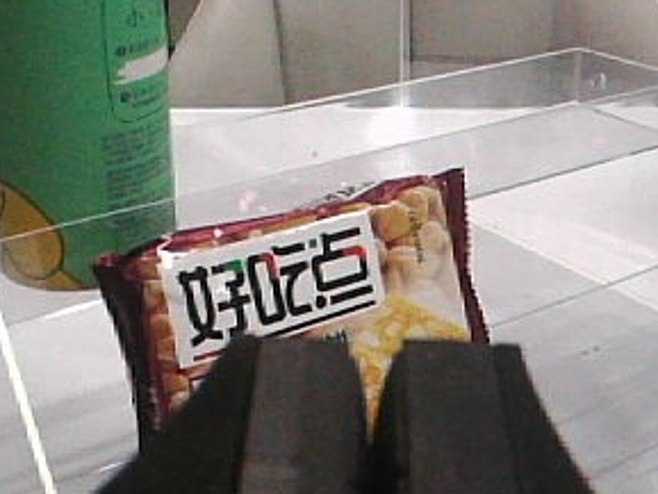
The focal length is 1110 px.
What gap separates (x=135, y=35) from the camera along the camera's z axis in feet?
1.212

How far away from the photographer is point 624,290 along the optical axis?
0.612 m

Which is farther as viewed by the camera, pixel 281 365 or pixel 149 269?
pixel 149 269

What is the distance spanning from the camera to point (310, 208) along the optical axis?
38.7cm

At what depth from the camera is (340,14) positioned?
1090mm

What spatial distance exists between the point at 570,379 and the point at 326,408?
443mm

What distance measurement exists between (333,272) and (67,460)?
16.7cm

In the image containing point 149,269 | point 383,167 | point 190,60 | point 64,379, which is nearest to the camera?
point 149,269

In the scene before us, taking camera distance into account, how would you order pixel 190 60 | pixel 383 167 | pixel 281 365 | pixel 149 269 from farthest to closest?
1. pixel 190 60
2. pixel 383 167
3. pixel 149 269
4. pixel 281 365

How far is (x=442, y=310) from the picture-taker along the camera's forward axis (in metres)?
0.411

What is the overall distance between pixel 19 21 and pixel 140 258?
0.279 ft

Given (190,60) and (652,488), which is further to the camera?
(190,60)

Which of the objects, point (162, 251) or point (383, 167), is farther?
point (383, 167)

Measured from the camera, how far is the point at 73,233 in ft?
1.241

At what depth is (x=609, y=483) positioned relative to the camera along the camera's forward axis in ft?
1.489

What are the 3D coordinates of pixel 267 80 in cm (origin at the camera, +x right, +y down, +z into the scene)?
(-6.2, -16.6, 111.0)

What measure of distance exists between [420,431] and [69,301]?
311mm

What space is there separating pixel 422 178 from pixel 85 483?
18.5 centimetres

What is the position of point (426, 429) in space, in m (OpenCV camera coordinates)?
(0.008, 0.016, 0.097)

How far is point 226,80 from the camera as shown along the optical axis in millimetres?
1071

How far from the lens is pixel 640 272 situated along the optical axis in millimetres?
618

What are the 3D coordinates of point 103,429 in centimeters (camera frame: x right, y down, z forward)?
(-9.8, 7.9, 50.2)

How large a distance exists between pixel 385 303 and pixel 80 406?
189mm
